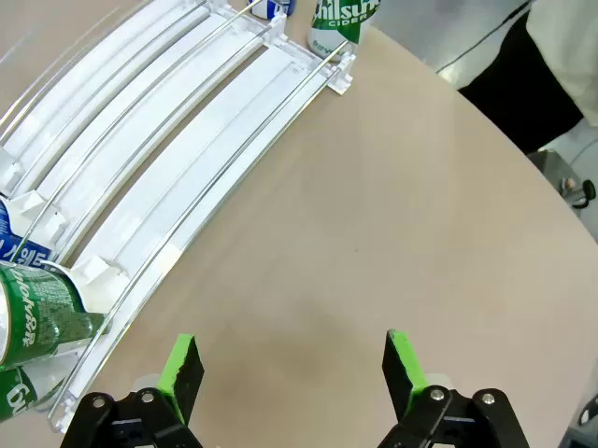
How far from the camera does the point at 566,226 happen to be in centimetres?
32.0

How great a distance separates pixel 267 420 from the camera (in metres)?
0.23

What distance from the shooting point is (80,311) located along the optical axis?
16.1cm

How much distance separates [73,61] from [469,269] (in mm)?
439

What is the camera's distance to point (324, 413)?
23.6cm

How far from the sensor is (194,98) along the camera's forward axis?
26.6 cm

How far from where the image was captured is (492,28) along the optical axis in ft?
5.68

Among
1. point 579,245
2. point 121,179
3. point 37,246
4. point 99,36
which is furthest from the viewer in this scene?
point 579,245

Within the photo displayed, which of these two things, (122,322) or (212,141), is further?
(212,141)

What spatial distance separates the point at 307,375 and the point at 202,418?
0.09 meters

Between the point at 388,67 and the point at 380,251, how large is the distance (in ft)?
0.63

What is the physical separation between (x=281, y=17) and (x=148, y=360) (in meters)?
0.31

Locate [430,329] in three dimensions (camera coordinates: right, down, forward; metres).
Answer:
(0.111, 0.083, 0.264)

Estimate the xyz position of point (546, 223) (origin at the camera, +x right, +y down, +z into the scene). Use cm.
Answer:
(28.0, -0.8, 31.3)

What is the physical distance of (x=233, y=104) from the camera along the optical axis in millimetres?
270

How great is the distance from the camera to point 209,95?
26.9cm

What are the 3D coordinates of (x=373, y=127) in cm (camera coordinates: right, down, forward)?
(6.7, -9.4, 29.3)

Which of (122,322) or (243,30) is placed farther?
(243,30)

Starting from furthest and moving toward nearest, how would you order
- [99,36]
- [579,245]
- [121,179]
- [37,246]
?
[579,245], [99,36], [121,179], [37,246]

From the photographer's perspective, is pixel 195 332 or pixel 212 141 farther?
pixel 212 141

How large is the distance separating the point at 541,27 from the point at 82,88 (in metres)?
0.69

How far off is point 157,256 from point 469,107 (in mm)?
340

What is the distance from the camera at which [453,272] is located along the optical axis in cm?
27.8
